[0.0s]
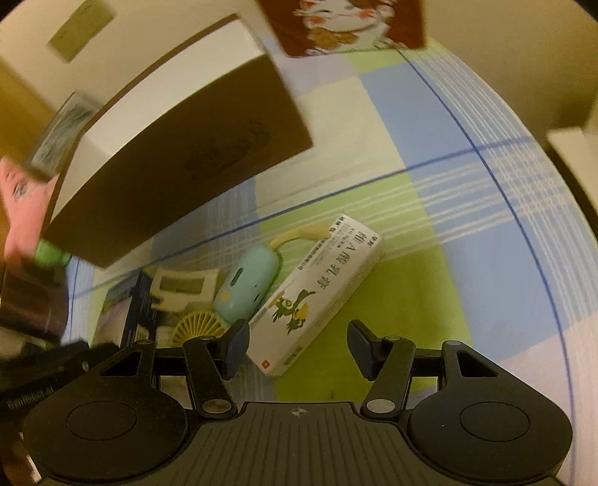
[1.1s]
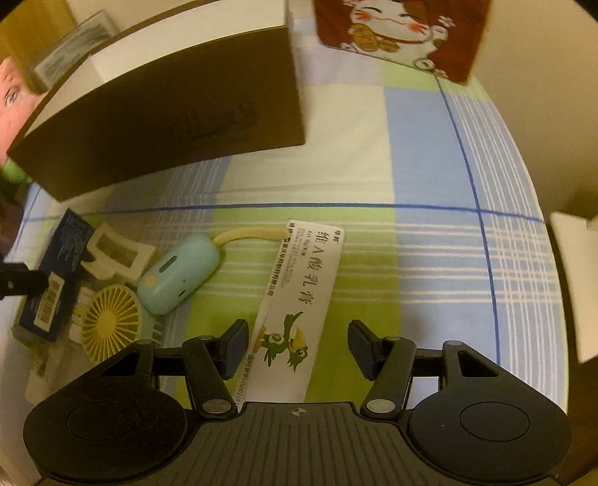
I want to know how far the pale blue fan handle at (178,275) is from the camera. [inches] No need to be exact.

7 inches.

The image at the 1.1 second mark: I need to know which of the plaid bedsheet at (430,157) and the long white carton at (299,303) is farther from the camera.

The plaid bedsheet.

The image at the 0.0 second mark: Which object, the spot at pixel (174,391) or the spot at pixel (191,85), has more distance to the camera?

The spot at pixel (191,85).

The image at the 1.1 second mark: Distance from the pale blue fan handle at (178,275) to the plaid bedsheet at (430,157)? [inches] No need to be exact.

9 inches.

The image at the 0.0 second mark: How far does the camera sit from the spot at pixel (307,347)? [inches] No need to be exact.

8 inches.

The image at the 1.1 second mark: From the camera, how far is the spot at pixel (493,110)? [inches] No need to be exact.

10 inches.

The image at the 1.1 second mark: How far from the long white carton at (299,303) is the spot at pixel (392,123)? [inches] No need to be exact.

8 inches.

